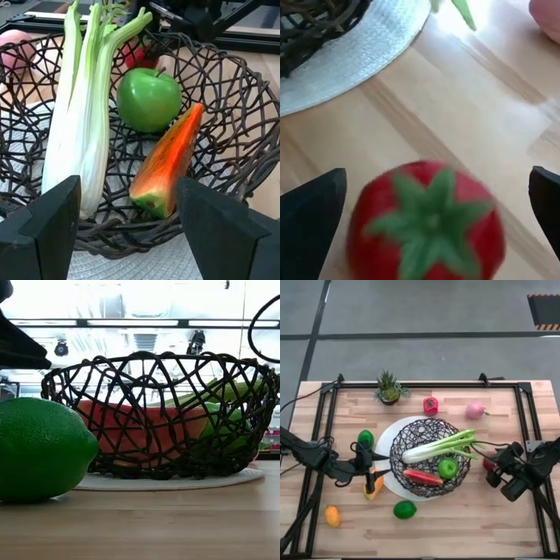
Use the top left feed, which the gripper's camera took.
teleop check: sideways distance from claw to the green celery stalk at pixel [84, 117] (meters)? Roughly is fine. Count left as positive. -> +0.03
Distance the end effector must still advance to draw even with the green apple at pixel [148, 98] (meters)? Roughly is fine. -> 0.19
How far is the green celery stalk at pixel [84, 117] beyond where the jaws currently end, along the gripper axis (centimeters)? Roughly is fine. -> 12
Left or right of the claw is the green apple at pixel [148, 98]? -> right
